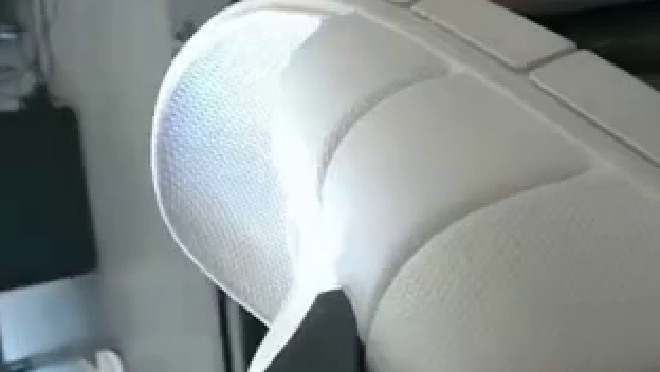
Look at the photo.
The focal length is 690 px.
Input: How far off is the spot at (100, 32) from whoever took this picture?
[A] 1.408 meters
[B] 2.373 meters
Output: B
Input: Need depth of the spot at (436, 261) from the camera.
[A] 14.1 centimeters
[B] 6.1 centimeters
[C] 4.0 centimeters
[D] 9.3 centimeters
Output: D
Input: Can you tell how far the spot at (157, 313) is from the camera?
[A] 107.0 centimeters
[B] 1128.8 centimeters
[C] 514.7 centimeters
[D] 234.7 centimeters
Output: D
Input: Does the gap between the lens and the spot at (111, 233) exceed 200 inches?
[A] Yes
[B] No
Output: B
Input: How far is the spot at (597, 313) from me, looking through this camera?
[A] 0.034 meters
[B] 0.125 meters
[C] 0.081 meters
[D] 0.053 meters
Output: C
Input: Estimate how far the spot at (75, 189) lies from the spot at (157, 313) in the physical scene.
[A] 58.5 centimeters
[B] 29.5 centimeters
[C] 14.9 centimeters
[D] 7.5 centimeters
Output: A
